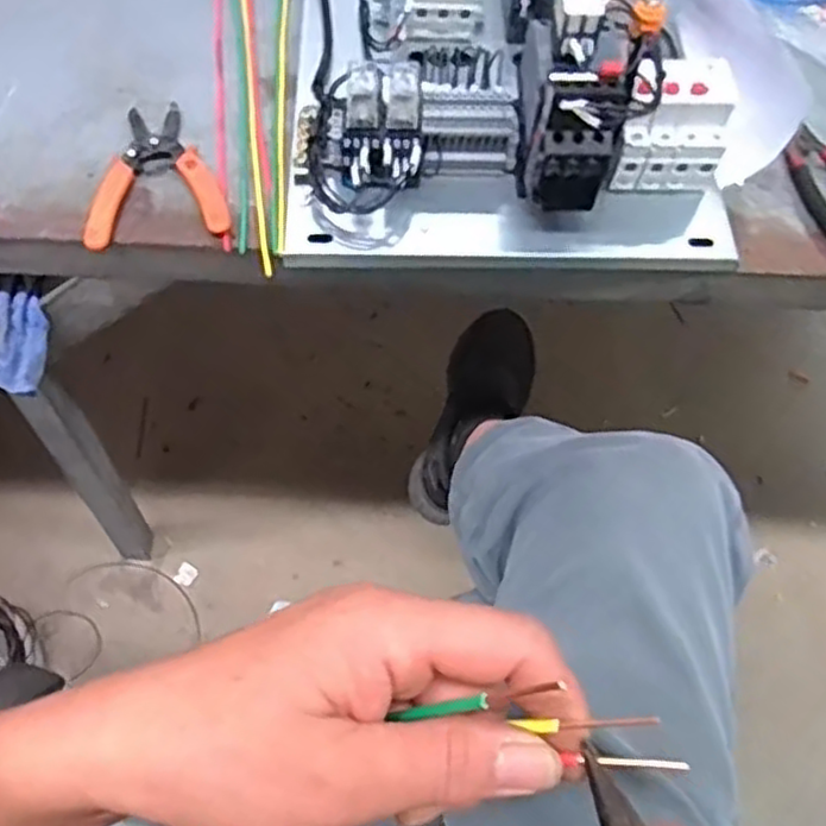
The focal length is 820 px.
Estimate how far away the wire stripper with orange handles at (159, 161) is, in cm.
63.5
